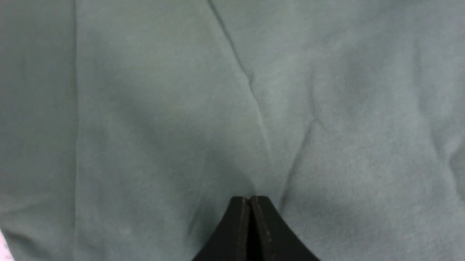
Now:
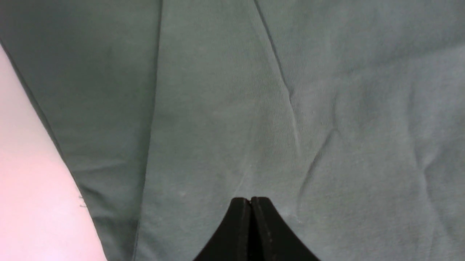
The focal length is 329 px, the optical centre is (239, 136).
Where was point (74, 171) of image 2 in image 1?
out of view
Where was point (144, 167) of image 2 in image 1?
[74, 202]
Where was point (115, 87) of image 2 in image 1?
[30, 102]
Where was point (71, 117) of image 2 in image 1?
out of view
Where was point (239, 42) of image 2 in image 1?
[175, 21]
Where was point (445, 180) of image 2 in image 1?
out of view
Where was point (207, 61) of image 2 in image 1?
[138, 53]
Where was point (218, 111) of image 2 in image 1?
[159, 116]
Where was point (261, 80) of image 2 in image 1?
[209, 67]
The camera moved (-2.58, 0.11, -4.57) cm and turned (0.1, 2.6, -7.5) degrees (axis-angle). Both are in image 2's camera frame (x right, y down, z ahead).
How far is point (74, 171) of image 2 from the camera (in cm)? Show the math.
Same point in image 1: out of view, so can't triangulate
Depth ≈ 18.6 cm
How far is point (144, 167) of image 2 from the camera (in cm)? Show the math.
Same point in image 1: (74, 202)
Lens distortion: small
Corrected for the turn = (74, 202) rotated by (-0.1, -2.6, 7.5) degrees = (47, 181)
Parallax in x = 47 − 144 = -97 px
Pixels from centre = 47 − 239 = -192 px
Depth = (focal length × move right − pixels from centre × move ahead) / parallax = (329 × (-2.58) − (-192) × (-4.57)) / (-97) = (-848.82 − 877.44) / (-97) = -1726.26 / (-97) = 17.8 cm
